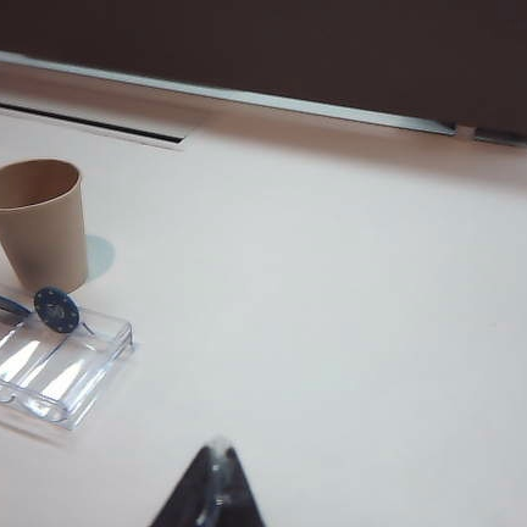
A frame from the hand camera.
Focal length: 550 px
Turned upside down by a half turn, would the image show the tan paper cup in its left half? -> no
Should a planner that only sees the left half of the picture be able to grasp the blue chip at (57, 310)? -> yes
